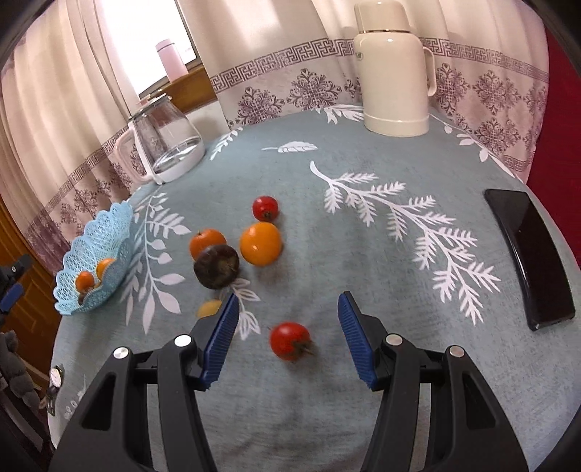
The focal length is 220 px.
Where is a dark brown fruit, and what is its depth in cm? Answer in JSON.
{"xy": [216, 266], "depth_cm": 18.5}
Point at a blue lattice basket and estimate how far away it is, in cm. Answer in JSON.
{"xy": [105, 238], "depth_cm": 31.6}
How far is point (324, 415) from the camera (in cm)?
10.6
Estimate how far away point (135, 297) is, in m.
0.227
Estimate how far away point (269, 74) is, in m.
0.469
